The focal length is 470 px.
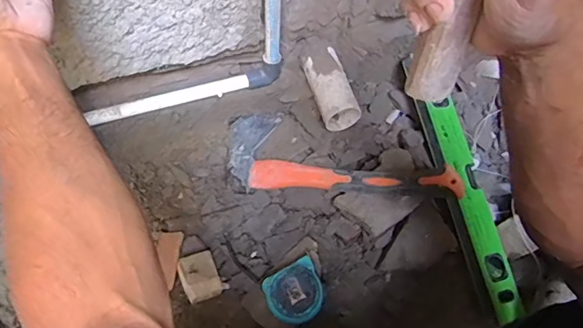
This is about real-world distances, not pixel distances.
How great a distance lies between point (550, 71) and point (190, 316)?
1.922 ft

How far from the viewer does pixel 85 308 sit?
298 millimetres

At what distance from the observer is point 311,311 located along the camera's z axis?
2.092ft

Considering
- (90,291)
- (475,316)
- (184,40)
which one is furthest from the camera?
(475,316)

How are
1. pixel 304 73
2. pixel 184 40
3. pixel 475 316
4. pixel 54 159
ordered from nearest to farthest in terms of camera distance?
pixel 54 159
pixel 184 40
pixel 475 316
pixel 304 73

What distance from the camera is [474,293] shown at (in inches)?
28.80

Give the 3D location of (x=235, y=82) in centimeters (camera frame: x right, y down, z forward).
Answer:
(-9.1, -13.2, 76.7)

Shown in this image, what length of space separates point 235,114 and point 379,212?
29.7cm

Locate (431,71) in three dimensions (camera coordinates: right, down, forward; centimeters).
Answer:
(9.6, -6.4, 32.4)

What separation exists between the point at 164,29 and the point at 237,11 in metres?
0.100

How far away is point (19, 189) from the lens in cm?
32.6

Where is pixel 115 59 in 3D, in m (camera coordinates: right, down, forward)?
(-0.237, -0.140, 0.636)

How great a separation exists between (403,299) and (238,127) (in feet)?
1.278

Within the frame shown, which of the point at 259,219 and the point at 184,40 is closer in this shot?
the point at 184,40

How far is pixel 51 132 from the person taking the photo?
1.157ft

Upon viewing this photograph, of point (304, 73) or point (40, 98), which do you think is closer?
point (40, 98)

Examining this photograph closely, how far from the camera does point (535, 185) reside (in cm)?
36.2

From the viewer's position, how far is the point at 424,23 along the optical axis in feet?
0.916

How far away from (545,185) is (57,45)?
0.567m

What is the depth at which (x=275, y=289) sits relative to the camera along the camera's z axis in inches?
25.60

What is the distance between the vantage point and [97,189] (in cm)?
34.4

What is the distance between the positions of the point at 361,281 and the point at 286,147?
250mm
